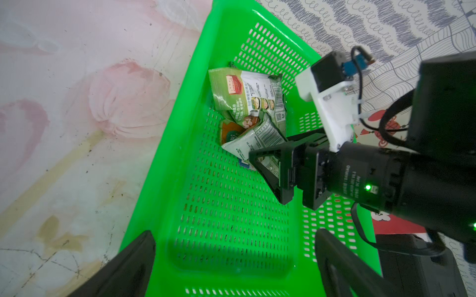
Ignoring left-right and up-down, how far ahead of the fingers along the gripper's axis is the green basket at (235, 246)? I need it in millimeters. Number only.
73
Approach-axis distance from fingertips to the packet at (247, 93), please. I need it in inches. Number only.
7
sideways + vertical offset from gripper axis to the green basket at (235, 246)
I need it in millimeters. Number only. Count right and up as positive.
(1, -118)
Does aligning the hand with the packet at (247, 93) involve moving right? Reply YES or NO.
YES
